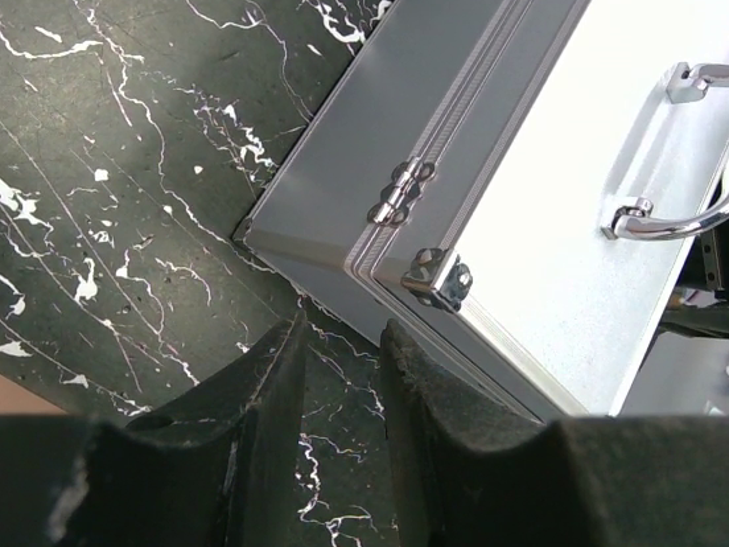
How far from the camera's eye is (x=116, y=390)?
267mm

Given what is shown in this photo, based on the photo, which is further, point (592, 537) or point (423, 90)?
point (423, 90)

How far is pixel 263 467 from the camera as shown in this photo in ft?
0.260

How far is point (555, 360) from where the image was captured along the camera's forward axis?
0.718ft

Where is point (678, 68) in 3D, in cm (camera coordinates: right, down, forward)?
(14.8, -9.7, 24.5)

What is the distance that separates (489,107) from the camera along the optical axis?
0.656ft

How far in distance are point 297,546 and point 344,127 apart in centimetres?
28.1

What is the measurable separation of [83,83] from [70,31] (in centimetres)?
2.3

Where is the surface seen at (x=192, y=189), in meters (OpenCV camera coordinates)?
(-0.093, -0.045, 0.274)

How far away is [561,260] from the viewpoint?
21.2 centimetres

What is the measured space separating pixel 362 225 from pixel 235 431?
151 mm

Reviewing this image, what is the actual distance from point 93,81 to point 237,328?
0.492 ft

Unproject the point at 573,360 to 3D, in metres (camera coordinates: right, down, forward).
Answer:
(0.091, 0.037, 0.227)

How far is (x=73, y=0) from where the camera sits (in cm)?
22.6

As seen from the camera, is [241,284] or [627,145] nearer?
[627,145]

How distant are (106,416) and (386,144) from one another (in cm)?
19.9

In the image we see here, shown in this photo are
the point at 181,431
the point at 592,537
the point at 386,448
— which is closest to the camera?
the point at 592,537

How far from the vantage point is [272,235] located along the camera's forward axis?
26.5 cm

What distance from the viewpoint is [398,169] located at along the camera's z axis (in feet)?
0.710

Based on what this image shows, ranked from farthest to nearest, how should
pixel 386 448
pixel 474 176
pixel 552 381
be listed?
pixel 386 448
pixel 552 381
pixel 474 176

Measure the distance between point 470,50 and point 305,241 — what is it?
112 millimetres

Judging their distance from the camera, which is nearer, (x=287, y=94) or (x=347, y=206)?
(x=347, y=206)

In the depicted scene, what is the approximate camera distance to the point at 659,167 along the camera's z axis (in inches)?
9.86
